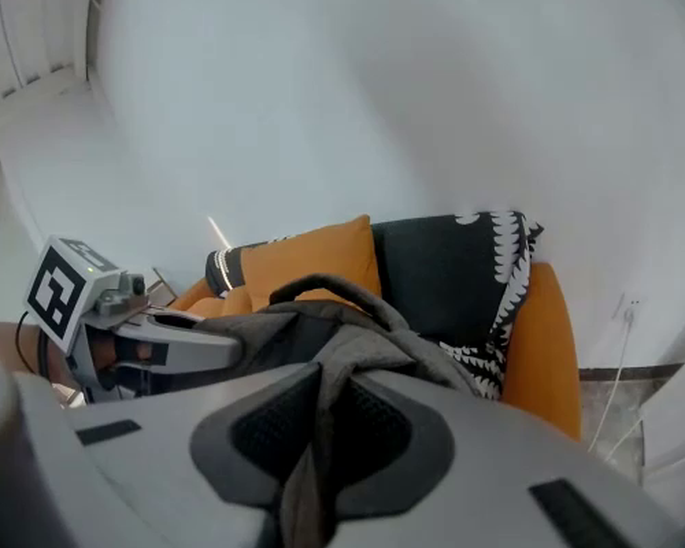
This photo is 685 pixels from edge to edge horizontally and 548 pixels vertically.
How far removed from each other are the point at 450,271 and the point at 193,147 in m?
0.994

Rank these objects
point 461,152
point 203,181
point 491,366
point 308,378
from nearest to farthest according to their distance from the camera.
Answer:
point 308,378
point 461,152
point 491,366
point 203,181

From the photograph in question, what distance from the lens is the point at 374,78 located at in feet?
0.939

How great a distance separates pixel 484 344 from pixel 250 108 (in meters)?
0.836

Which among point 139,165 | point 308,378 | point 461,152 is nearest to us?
point 308,378

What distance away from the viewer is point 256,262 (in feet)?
2.090

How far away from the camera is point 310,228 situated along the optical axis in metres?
0.638

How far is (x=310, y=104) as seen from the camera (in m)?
0.369

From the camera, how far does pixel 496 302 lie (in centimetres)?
37.9

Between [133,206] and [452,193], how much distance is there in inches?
82.35

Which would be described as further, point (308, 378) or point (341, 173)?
point (341, 173)

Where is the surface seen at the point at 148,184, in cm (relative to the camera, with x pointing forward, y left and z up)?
(111.4, 148.6, 66.9)

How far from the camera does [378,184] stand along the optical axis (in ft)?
1.439

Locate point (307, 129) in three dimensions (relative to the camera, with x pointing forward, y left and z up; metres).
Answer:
(0.415, 0.078, 0.339)

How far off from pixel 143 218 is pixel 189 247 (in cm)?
58.2

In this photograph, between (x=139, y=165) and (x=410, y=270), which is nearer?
(x=410, y=270)

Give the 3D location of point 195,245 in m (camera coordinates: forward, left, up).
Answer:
(1.225, 1.020, 0.182)

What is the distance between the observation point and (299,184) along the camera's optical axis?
1.773 ft

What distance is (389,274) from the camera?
0.483 m

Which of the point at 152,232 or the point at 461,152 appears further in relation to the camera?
the point at 152,232

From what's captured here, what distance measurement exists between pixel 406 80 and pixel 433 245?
31.9cm

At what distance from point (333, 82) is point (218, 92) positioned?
1.322ft

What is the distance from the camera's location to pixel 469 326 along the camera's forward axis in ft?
1.417
